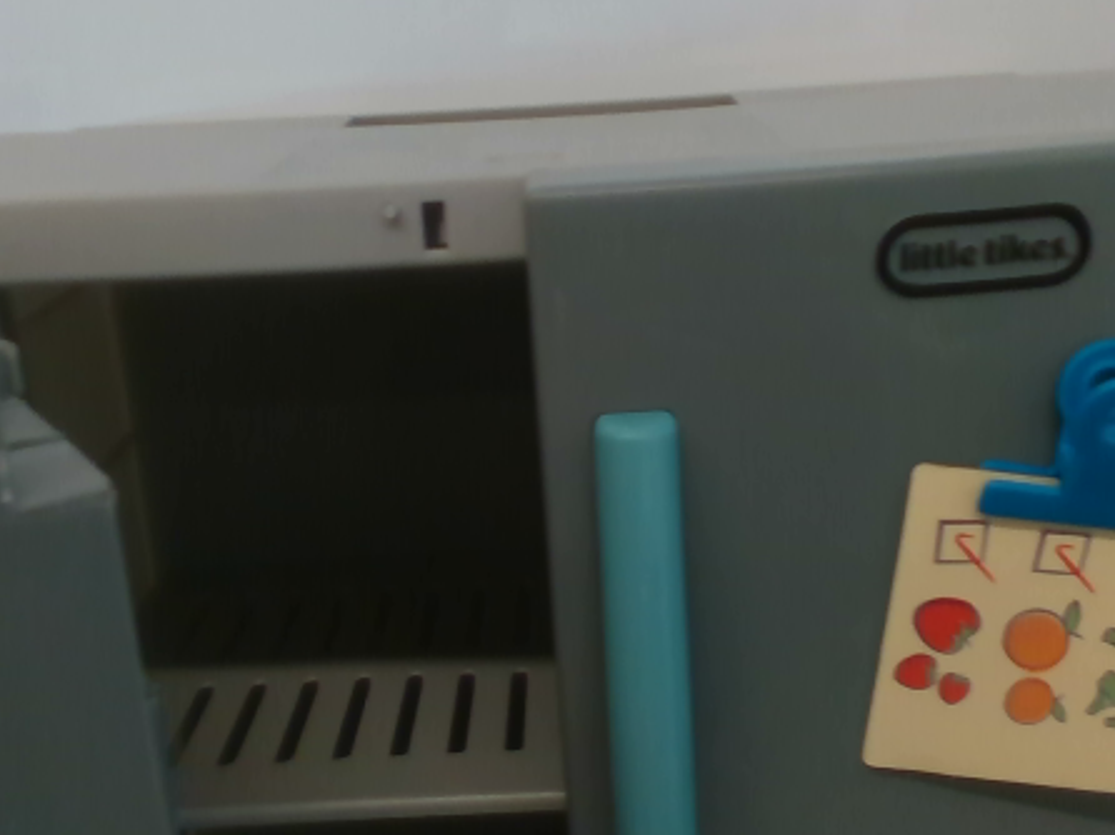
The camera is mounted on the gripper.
Someone behind the camera is looking at the brand badge. Which way should they turn their head to see the teal handle, right or left?
Answer: left
After rotating the picture a whole turn, is the blue clip on the right or left of the teal handle?
Answer: right
To drag the brand badge away from the centre of the photo, which way should it be pulled, right or left?
Answer: right
Scanning upward from the bottom edge of the image, which of the teal handle or the blue clip do you hit last?
Answer: the blue clip
